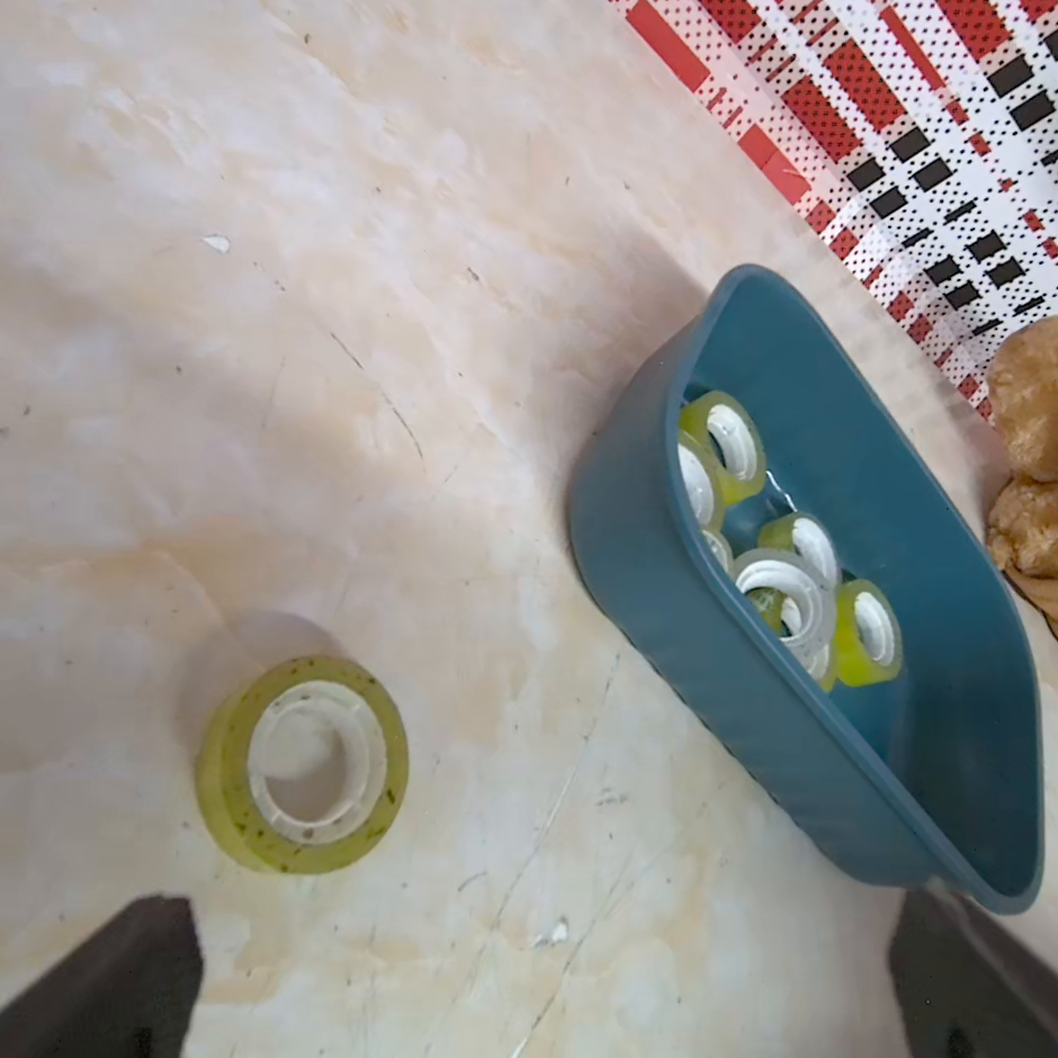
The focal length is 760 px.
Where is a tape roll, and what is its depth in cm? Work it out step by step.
Position in the image: (302, 777)
Endpoints: (198, 765), (408, 765)
Size in pixels = 408 - 198 = 210 px
Actual size ≈ 5.0 cm
Depth = focal length · actual size / size in pixels = 760 · 5.0 / 210 = 18.1 cm
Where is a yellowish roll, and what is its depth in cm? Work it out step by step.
Position in the image: (864, 636)
Endpoints: (867, 581), (867, 684)
Size in pixels = 684 - 581 = 103 px
Actual size ≈ 5.0 cm
Depth = focal length · actual size / size in pixels = 760 · 5.0 / 103 = 36.9 cm
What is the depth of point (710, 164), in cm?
47.7
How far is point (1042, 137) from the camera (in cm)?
52.3
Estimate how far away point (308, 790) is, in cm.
19.4
